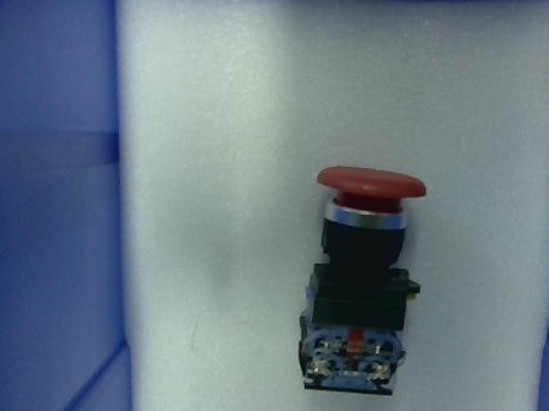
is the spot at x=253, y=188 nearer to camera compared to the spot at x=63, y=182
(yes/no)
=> no
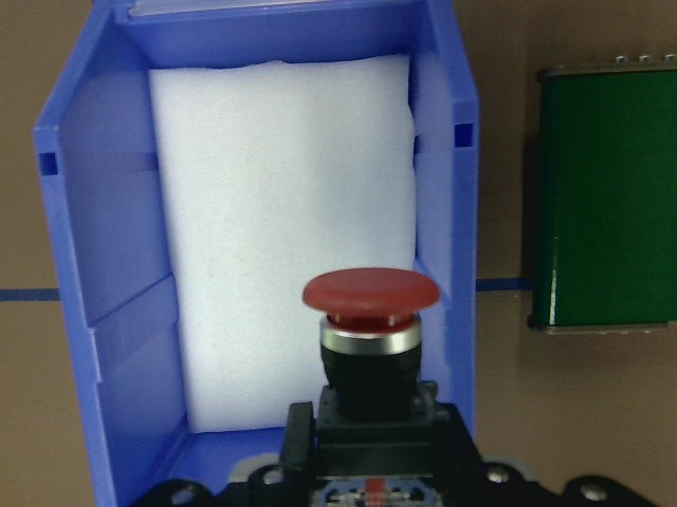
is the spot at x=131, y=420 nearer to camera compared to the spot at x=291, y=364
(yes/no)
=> yes
